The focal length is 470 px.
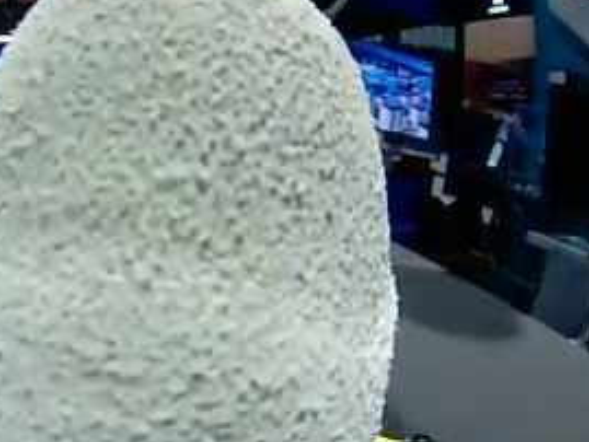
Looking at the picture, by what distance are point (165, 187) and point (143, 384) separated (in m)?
0.022

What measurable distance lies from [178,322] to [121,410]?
0.012 meters

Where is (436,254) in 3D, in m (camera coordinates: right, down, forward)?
(1.224, 0.260, 3.803)

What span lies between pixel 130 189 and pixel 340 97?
32mm

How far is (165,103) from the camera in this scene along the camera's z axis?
0.174 feet

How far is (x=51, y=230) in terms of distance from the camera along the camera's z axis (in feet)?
0.156

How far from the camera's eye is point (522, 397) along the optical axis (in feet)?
0.739

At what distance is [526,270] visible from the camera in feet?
7.161

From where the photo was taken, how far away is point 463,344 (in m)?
0.285

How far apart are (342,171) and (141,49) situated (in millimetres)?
30

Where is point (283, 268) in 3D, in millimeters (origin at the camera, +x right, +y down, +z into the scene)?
(-1, 6, 56)

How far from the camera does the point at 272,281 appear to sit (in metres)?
0.055

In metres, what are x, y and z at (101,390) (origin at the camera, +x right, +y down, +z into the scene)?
(-0.020, 0.018, 0.044)

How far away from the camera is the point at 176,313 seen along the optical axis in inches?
1.93

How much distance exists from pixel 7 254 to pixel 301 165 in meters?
0.038

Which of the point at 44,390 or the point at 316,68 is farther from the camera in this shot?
the point at 316,68

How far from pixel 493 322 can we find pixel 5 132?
35.9 centimetres

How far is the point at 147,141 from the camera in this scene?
52mm

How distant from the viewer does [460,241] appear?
3.944m
